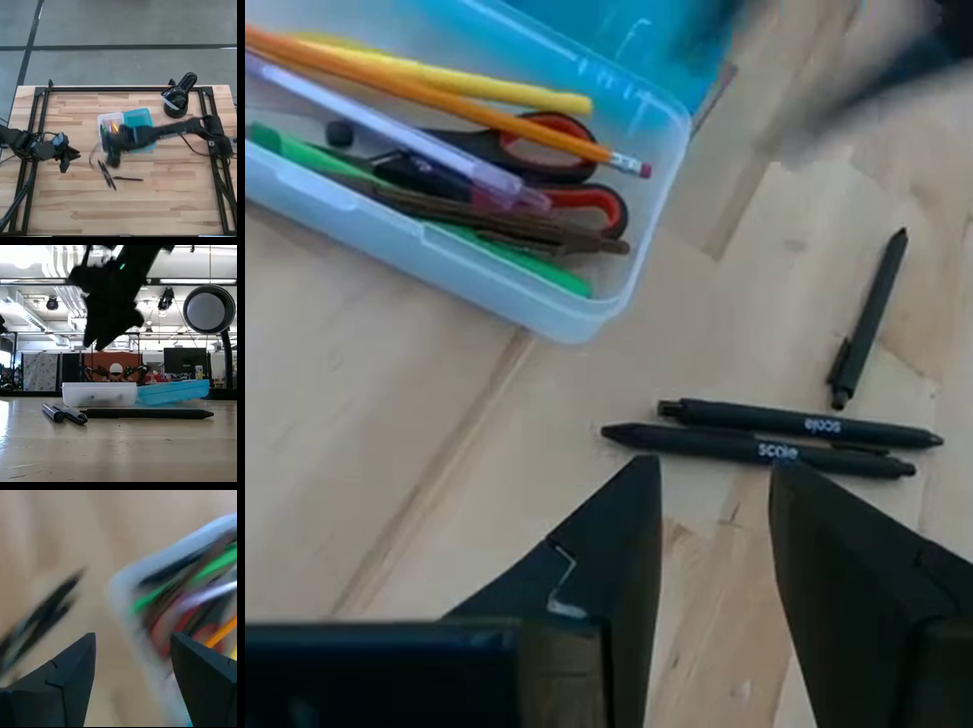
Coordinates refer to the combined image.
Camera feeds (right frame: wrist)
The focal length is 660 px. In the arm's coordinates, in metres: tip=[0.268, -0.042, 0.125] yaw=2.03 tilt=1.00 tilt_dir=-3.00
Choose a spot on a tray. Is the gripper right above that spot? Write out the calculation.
Tray: pixel (308, 193)
Spot straight below the gripper: (511, 633)
Offset right in the image ≈ -0.093 m
Offset up in the image ≈ 0.122 m
Image right, in the arm's axes = (cos(yaw), sin(yaw)) = (cos(2.03), sin(2.03)) = (-0.443, 0.896)
Image up, in the arm's axes = (-sin(yaw), cos(yaw)) = (-0.896, -0.443)
Move = offset right × image right + offset up × image up = -0.093 × (-0.443, 0.896) + 0.122 × (-0.896, -0.443) = (-0.068, -0.137) m
Target = tip + move = (0.268, -0.042) + (-0.068, -0.137) = (0.200, -0.179) m
Distance to move = √((-0.068)² + (-0.137)²) = 0.153 m
Lined up (within 0.02 m)? 0.153 ≥ 0.02, so no
